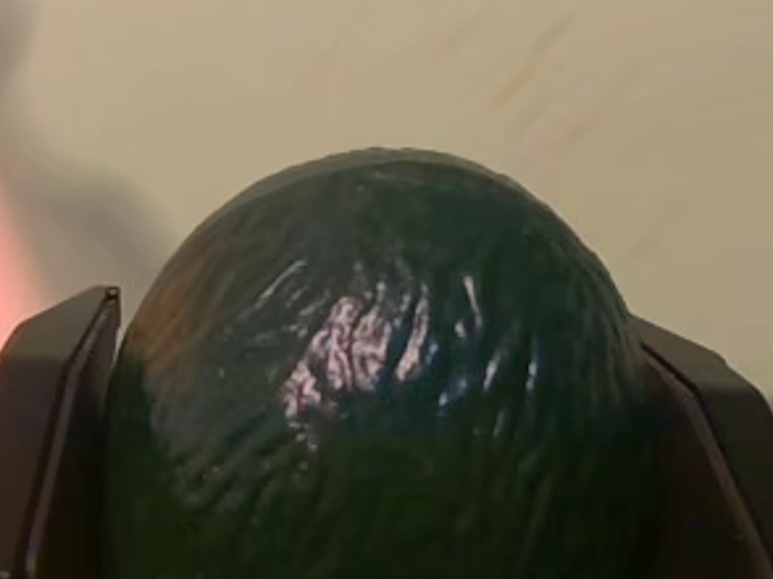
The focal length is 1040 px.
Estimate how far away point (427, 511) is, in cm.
8.6
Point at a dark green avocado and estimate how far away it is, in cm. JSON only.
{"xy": [379, 501], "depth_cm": 8.6}
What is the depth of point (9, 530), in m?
0.083
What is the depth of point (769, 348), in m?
0.165
